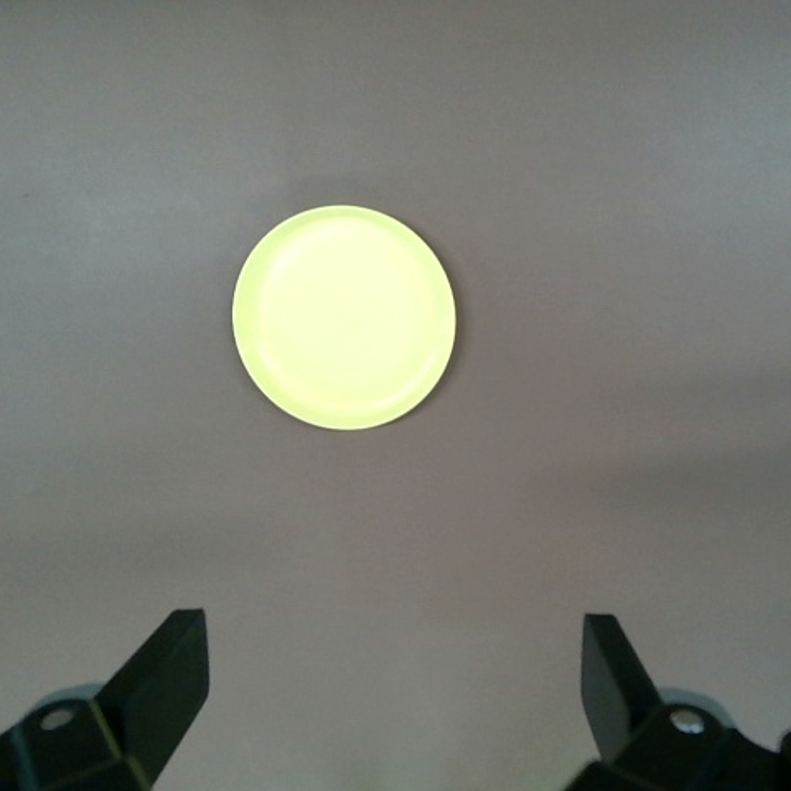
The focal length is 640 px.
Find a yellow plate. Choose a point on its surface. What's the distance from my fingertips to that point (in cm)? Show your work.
Where the fingertips would meet: at (402, 630), depth ≈ 16.4 cm
Yellow plate: at (343, 312), depth ≈ 53.5 cm
Forward = object depth - fingertip depth = 53.5 - 16.4 = 37.1 cm
Right of the fingertips ≈ -7.3 cm
Down from the fingertips ≈ -13.2 cm
Distance = √(forward² + right² + down²) = √(37.1² + (-7.3)² + (-13.2)²) = 40.0 cm
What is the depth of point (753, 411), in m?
0.546
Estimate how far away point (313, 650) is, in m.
0.603
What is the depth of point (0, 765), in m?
0.100
